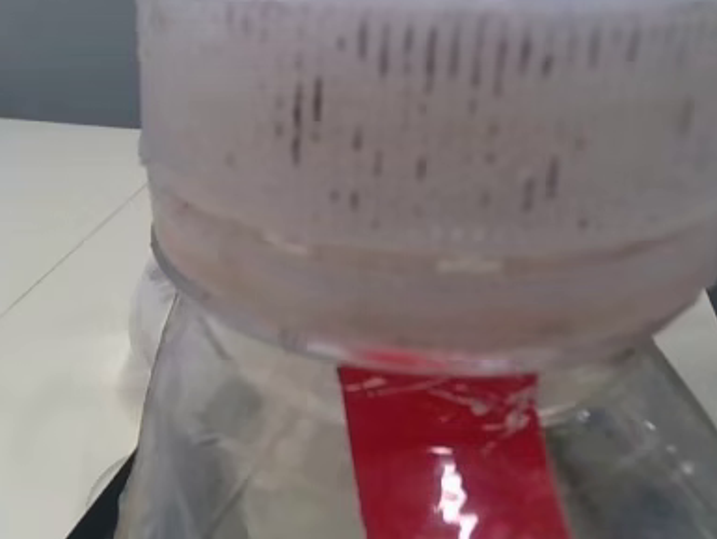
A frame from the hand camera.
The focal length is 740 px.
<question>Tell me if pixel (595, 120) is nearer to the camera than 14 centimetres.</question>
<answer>yes</answer>
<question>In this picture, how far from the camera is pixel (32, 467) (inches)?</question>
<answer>12.0 inches.</answer>
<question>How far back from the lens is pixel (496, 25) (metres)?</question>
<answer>0.060 metres, roughly.</answer>
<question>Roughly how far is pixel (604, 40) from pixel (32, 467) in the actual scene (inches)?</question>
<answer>That's roughly 12.1 inches.</answer>
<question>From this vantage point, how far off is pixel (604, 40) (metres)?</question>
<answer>Maybe 0.063 metres.</answer>
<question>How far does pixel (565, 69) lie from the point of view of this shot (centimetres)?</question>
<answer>It's roughly 6.2 centimetres from the lens.</answer>
